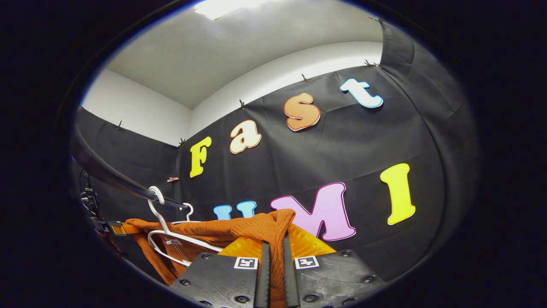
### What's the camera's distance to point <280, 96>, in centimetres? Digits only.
80.4

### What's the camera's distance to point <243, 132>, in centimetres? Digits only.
82.0

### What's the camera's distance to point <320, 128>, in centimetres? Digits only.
62.2

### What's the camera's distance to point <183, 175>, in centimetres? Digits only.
94.6

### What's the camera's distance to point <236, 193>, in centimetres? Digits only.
69.0

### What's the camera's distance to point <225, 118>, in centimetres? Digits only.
95.7

